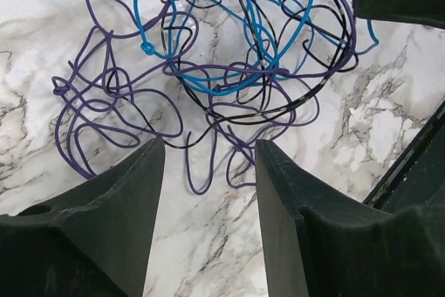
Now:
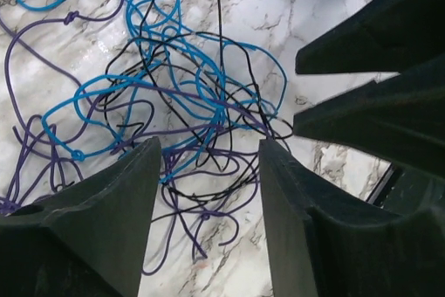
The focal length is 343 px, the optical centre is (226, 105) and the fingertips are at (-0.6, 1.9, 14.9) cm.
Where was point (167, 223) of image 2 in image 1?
[211, 138]
